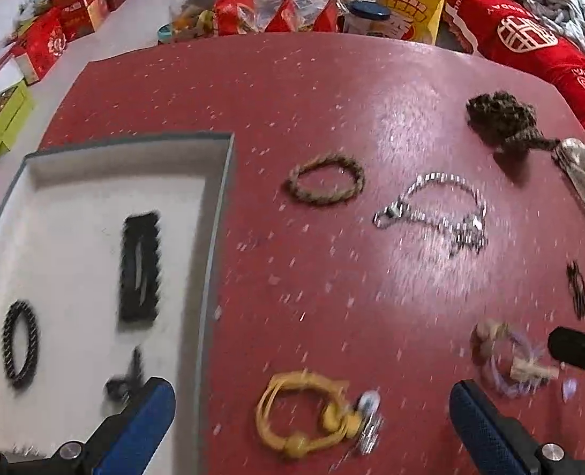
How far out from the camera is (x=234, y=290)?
0.210 metres

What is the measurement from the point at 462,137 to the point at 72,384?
15.80 inches

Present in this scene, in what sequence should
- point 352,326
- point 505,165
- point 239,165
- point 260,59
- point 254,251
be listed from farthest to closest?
point 260,59, point 505,165, point 239,165, point 254,251, point 352,326

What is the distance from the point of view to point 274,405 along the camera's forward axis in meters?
0.175

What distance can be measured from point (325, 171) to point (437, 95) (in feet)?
0.638

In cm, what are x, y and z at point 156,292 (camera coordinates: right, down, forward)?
(-8.8, 3.3, 19.8)

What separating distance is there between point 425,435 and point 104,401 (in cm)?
20.6

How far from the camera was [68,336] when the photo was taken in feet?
0.605

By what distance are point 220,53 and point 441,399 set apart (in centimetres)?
41.9

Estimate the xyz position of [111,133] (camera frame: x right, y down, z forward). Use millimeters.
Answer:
(-181, -110, 285)

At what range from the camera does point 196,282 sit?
0.208 m

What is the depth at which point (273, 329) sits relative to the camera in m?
0.198

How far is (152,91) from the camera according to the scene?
12.56 inches

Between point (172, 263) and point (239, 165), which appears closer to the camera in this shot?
point (172, 263)

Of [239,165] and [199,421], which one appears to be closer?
[199,421]

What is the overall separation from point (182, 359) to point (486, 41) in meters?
1.676

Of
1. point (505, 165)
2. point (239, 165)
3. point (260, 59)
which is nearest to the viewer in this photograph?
point (239, 165)

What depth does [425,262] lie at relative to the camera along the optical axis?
0.737 feet

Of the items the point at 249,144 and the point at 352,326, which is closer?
the point at 352,326

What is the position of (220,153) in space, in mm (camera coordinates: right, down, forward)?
(-55, -65, 242)

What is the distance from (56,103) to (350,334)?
5.723 feet

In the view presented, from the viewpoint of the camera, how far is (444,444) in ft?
0.529

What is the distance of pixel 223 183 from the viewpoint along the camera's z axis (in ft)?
0.680
